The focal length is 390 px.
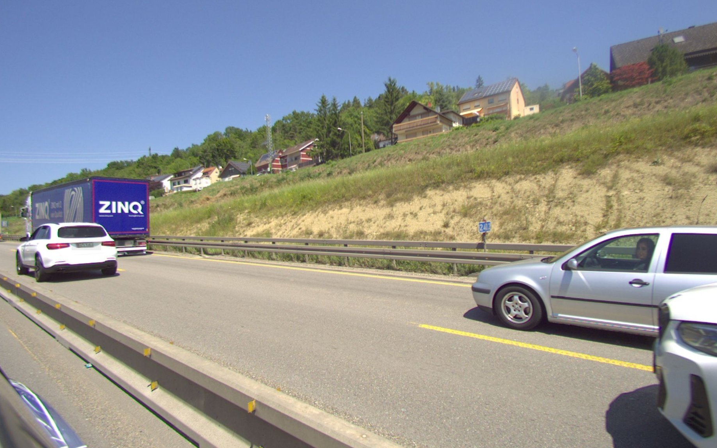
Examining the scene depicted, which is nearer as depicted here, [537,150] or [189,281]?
[189,281]

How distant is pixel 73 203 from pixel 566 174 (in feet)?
78.0

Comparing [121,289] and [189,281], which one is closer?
[121,289]

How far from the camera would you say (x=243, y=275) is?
11.6 metres

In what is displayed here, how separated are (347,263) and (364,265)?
0.74m

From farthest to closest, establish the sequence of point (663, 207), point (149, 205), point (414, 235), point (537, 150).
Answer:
point (149, 205) > point (537, 150) > point (414, 235) > point (663, 207)

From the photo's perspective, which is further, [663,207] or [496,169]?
[496,169]

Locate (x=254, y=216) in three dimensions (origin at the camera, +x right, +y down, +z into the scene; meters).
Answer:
(-7.16, -0.52, 26.80)

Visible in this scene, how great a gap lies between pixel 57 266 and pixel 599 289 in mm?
11533

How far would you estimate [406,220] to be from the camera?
57.6 ft

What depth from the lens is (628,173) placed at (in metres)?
13.9

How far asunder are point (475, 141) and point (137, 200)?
28591mm

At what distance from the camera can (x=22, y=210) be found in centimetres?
2777

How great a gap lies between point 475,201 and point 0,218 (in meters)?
64.6

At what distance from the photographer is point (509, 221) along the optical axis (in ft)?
47.6

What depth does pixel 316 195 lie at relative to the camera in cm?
2467

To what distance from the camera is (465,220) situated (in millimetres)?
15805

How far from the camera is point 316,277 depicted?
36.4 feet

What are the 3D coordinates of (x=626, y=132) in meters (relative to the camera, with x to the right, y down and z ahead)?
(10.76, -3.56, 15.71)

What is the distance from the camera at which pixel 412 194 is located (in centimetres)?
1931

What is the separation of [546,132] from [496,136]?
4612 millimetres

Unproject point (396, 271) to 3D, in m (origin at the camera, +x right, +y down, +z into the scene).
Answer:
(1.11, 1.35, 11.52)

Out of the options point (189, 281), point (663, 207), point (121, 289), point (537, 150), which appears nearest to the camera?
point (121, 289)
